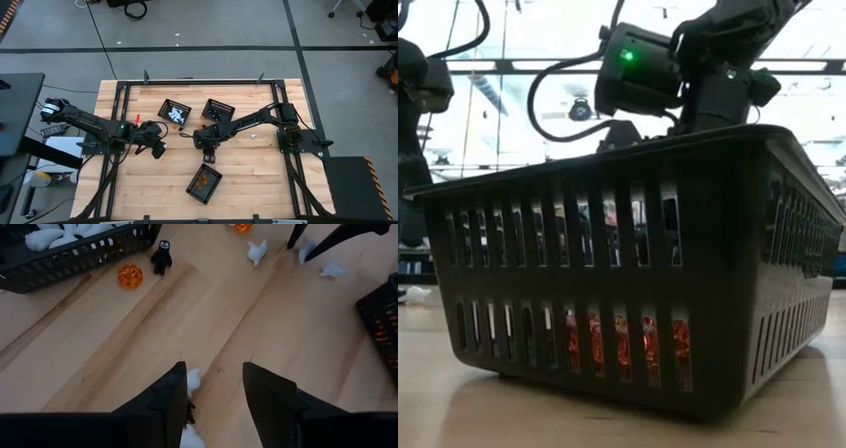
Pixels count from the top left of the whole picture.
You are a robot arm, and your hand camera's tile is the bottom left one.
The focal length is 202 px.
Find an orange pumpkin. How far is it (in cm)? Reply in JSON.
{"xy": [130, 276], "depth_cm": 19.1}
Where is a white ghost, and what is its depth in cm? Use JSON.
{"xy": [194, 381], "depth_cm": 18.0}
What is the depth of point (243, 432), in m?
0.190
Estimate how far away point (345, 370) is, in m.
0.230
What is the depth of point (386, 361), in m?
0.238
